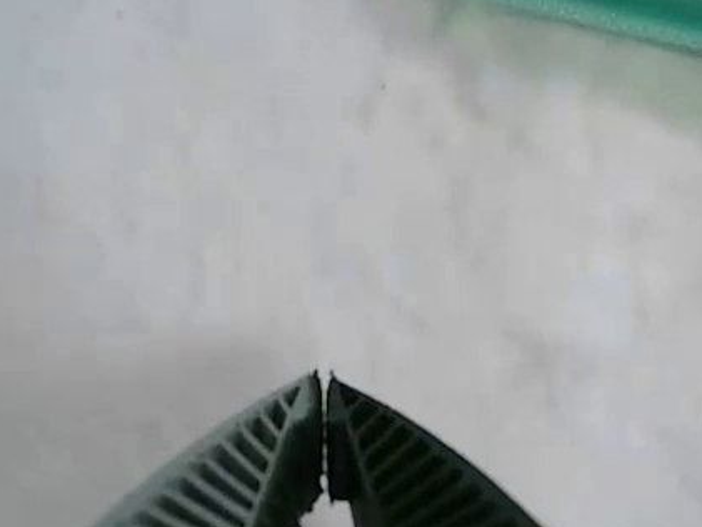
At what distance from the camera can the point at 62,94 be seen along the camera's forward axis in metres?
0.179

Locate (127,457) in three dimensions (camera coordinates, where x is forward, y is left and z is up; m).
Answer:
(0.165, 0.048, -0.042)

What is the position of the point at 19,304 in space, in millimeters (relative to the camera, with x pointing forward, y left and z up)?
(172, 75, -9)

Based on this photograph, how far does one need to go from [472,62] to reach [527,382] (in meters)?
0.074

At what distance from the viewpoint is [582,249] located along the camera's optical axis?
0.166 meters

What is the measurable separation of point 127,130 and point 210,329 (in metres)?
0.051

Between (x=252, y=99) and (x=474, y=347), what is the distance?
3.02 inches

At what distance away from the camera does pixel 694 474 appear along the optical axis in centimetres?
15.6

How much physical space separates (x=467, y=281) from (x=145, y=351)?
73 mm

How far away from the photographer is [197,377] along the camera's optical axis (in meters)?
0.167

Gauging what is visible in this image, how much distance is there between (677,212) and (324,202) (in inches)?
3.10

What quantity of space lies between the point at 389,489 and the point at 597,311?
79 millimetres

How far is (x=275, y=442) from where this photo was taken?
115mm

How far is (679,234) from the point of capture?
0.541 ft

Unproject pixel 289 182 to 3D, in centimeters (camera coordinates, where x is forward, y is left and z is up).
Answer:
(17.3, 1.4, 1.9)

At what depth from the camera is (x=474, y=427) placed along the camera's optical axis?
162 millimetres

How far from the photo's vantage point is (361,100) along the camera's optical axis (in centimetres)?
17.5

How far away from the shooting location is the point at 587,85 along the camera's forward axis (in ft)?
0.563
